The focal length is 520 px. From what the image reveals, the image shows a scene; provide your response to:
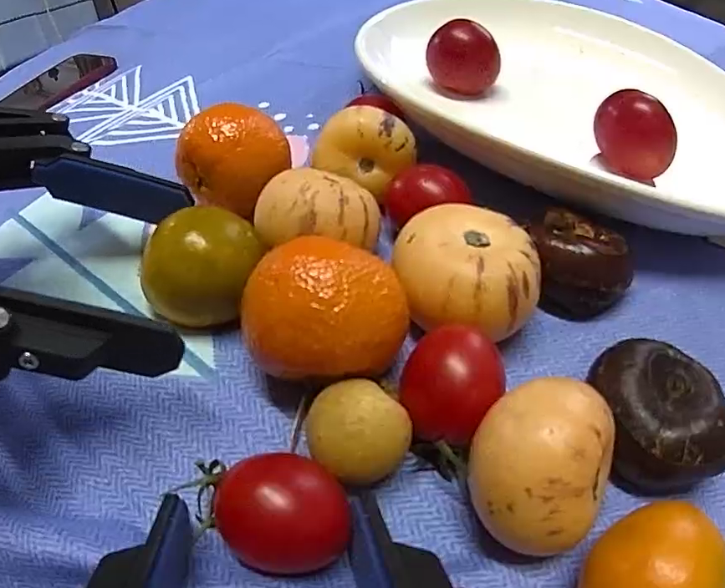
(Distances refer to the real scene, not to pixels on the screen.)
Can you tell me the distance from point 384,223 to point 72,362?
0.413ft

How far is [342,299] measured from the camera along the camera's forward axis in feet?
0.409

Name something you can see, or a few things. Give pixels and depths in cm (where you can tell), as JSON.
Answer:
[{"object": "tomato", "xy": [282, 514], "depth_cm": 9.9}, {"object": "citrus", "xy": [200, 266], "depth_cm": 14.7}, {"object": "plate", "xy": [721, 201]}]

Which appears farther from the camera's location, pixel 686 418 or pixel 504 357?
pixel 504 357

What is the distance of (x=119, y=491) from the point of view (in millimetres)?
119

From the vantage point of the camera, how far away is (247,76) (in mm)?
304

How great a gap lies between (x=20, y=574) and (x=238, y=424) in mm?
76

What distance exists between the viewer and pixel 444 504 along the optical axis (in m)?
0.124

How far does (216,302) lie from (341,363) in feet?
0.157

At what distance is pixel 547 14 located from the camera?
31.9 centimetres

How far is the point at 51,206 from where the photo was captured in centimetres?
22.0

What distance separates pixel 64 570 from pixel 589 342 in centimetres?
16.9

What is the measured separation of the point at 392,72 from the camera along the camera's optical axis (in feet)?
0.841

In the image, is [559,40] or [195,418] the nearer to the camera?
[195,418]

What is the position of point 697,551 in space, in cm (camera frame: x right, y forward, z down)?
(7.4, 8.1, 4.8)

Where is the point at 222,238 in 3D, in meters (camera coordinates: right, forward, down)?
(-0.042, 0.151, -0.017)

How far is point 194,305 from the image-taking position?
0.149 metres

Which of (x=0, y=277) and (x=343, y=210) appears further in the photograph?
(x=0, y=277)
